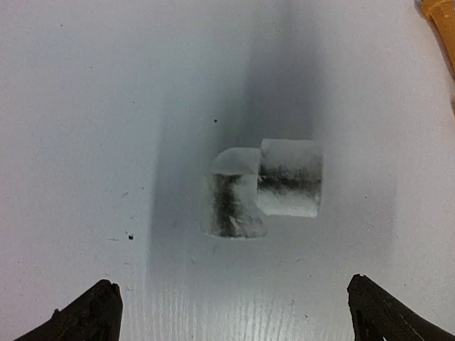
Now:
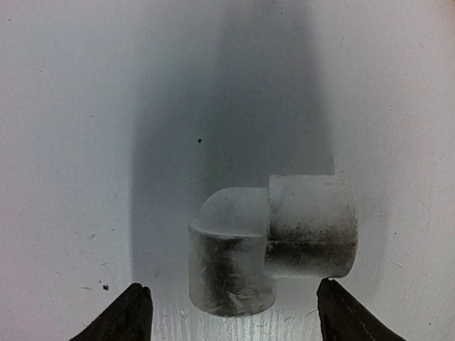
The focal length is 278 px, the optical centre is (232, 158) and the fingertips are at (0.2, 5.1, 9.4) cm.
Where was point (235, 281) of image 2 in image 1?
[235, 208]
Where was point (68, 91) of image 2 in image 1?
[113, 84]
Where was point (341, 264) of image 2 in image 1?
[312, 196]
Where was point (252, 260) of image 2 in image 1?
[248, 192]
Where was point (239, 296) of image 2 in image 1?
[238, 220]
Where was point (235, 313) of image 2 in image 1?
[234, 234]
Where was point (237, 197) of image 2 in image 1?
[240, 152]
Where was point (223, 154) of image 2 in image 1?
[233, 130]
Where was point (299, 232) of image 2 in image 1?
[280, 170]
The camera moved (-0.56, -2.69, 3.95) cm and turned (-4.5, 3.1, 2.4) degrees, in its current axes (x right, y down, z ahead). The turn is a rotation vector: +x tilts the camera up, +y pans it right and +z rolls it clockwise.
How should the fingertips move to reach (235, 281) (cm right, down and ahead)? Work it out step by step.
Match in image 1: (235, 208)
Lens distortion: too large to triangulate
Depth by eye ≈ 8.3 cm
Right of the camera ≈ 0.1 cm
Down from the camera ≈ 3.9 cm
Offset = (right, down, depth) - fingertips = (0.1, 3.9, 8.3) - (0.2, 5.1, 9.4) = (-0.1, -1.2, -1.1) cm
If I closed now, would that point be between the fingertips? maybe
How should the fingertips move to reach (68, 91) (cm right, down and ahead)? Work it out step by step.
Match in image 1: (113, 84)
Lens distortion: significant, but it mostly cancels in the depth
With the camera's turn undone = (113, 84) rotated by (4.5, -3.1, -2.4) degrees = (88, 63)
Shift in y = 63 - 91 = -28 px
Pixels from centre = 63 - 158 = -95 px
Depth = (focal length × move down - pixels from centre × move ahead) / shift = (278 × (-2.69) - (-95) × 3.95) / (-28) = (-747.82 - (-375.25)) / (-28) = -372.57 / (-28) = 13.3 cm
Right of the camera ≈ -9.1 cm
Down from the camera ≈ -3.8 cm
Offset = (right, down, depth) - fingertips = (-9.1, -3.8, 13.3) - (0.2, 5.1, 9.4) = (-9.3, -8.9, 3.9) cm
If I closed now, would that point be between the fingertips? no
